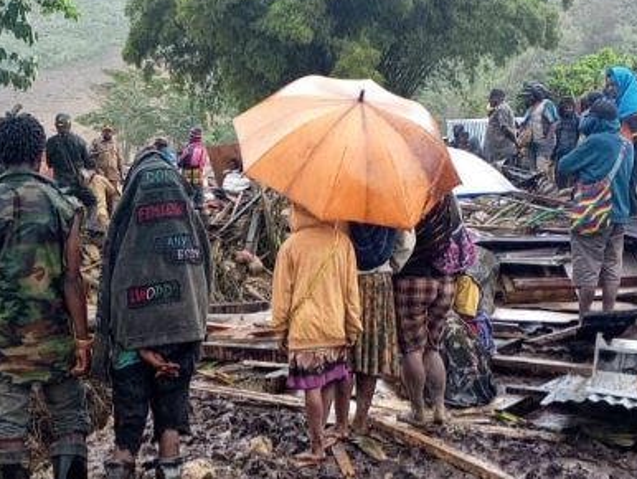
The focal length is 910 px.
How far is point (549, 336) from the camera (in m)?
6.307
